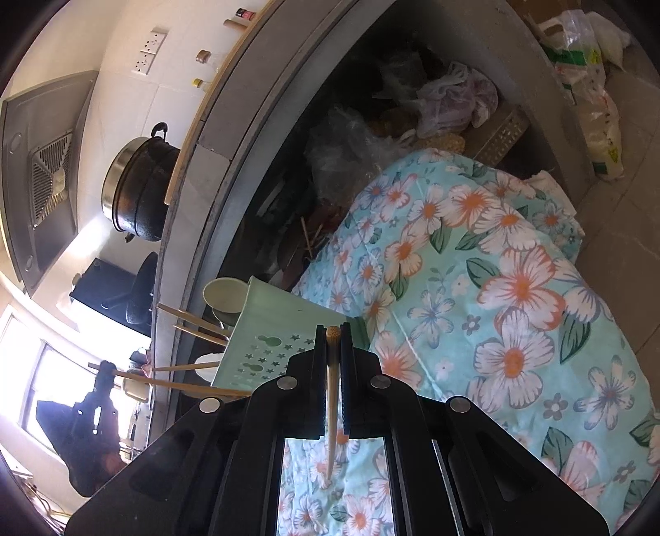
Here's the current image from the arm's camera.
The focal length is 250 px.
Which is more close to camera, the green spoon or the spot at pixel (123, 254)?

green spoon not visible

Is there a pale green perforated utensil holder in this image?

yes

What's the camera's distance to the spot at pixel (212, 301)? In mm, please.

about 256 millimeters

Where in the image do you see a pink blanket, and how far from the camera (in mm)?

pink blanket not found

